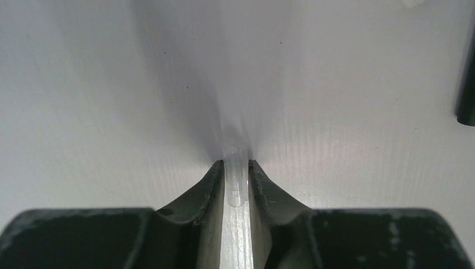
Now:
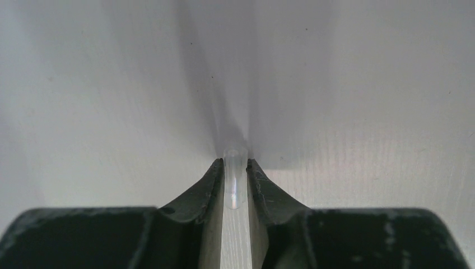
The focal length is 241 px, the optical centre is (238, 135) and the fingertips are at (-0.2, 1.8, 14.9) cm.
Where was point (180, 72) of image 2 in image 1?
[153, 81]
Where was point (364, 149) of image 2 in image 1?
[330, 150]
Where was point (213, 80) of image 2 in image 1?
[188, 90]
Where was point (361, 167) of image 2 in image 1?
[328, 166]
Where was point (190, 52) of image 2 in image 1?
[164, 61]
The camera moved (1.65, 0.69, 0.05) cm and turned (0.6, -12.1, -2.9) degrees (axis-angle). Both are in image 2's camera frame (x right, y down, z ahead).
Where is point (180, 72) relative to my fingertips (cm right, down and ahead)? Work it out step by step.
Match in image 1: (153, 81)
Lens distortion: small
With the camera's turn undone = (153, 81) rotated by (-0.6, 12.1, 2.9) degrees = (210, 83)
Disparity in x = 210 − 180 = 30 px
Pixels from centre = 210 − 238 = -28 px
Depth = (focal length × move right − pixels from centre × move ahead) / disparity = (241 × 1.65 − (-28) × 0.05) / 30 = (397.65 − (-1.4)) / 30 = 399.05 / 30 = 13.3 cm
Right of the camera = (x − centre x) × depth / focal length = (180 − 238) × 13.3 / 241 = -3.2 cm
Down from the camera = (y − centre y) × depth / focal length = (72 − 135) × 13.3 / 241 = -3.5 cm
From the fingertips = (right, down, depth) − fingertips = (-3.2, -3.5, 13.3) − (-0.2, 1.8, 14.9) = (-3.0, -5.3, -1.6) cm
Is that point where the fingertips would close? no
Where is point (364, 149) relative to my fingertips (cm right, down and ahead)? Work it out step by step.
Match in image 1: (330, 150)
Lens distortion: small
With the camera's turn undone = (330, 150) rotated by (-0.6, 12.1, 2.9) degrees = (393, 161)
Disparity in x = 393 − 364 = 29 px
Pixels from centre = 393 − 238 = 155 px
Depth = (focal length × move right − pixels from centre × move ahead) / disparity = (241 × 1.65 − 155 × 0.05) / 29 = (397.65 − 7.75) / 29 = 389.9 / 29 = 13.4 cm
Right of the camera = (x − centre x) × depth / focal length = (364 − 238) × 13.4 / 241 = 7.0 cm
Down from the camera = (y − centre y) × depth / focal length = (149 − 135) × 13.4 / 241 = 0.8 cm
From the fingertips = (right, down, depth) − fingertips = (7.0, 0.8, 13.4) − (-0.2, 1.8, 14.9) = (7.2, -1.0, -1.5) cm
Is that point where the fingertips would close? no
